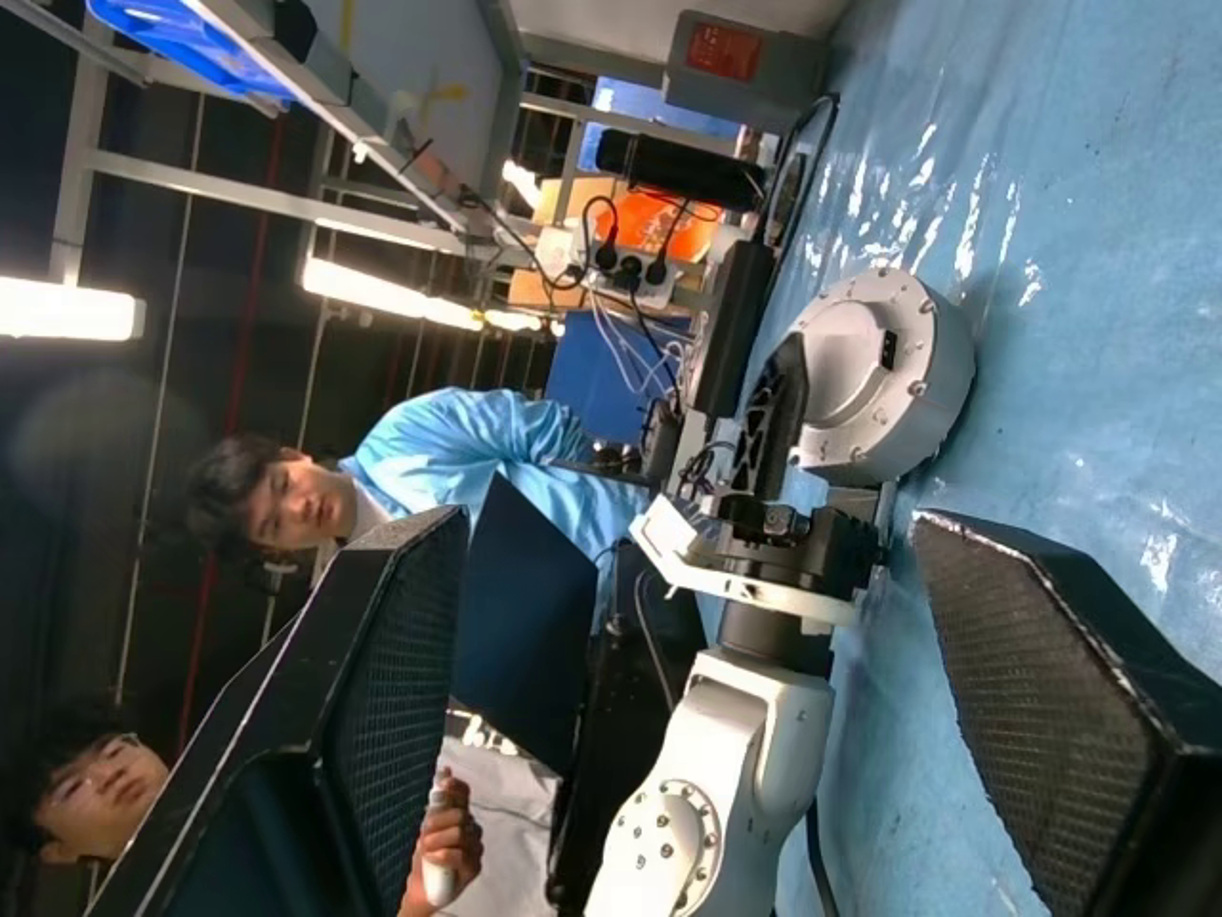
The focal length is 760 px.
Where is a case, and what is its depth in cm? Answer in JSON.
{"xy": [871, 375], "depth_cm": 28.8}
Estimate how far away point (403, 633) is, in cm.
7.6
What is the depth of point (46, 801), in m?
0.923
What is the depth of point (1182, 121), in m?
0.207
